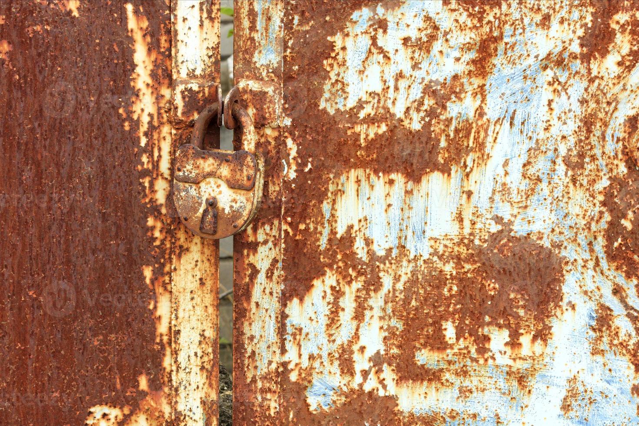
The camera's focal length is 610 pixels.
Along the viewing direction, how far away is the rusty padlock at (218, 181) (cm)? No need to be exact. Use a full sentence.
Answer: In camera coordinates, the rusty padlock at (218, 181) has a depth of 54 centimetres.
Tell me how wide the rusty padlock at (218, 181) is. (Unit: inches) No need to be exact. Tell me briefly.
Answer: The rusty padlock at (218, 181) is approximately 3 inches in width.
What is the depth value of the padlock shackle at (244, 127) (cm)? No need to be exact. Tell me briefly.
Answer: The depth of the padlock shackle at (244, 127) is 56 centimetres.
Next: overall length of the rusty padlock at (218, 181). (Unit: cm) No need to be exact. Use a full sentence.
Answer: At its longest, the rusty padlock at (218, 181) measures roughly 12 centimetres.
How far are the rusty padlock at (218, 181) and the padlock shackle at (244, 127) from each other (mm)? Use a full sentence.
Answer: As the crow flies, the rusty padlock at (218, 181) to the padlock shackle at (244, 127) is 58 millimetres.
